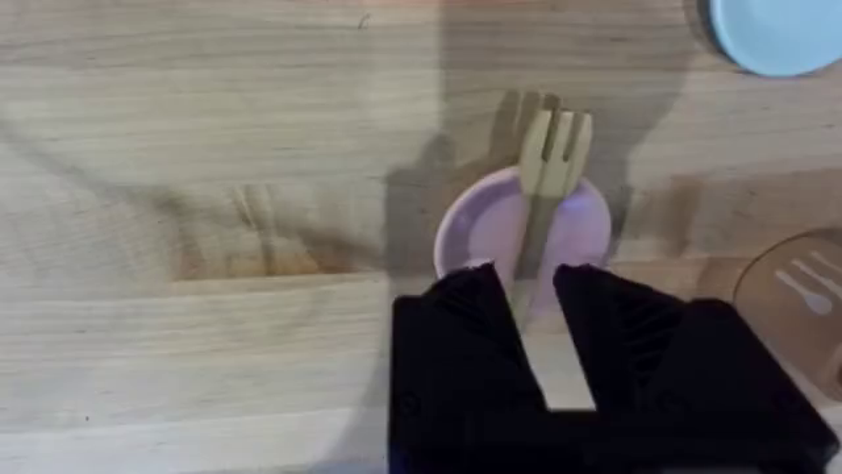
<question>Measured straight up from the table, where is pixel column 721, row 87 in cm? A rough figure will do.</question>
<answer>0 centimeters</answer>
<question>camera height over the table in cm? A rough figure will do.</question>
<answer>19 centimeters</answer>
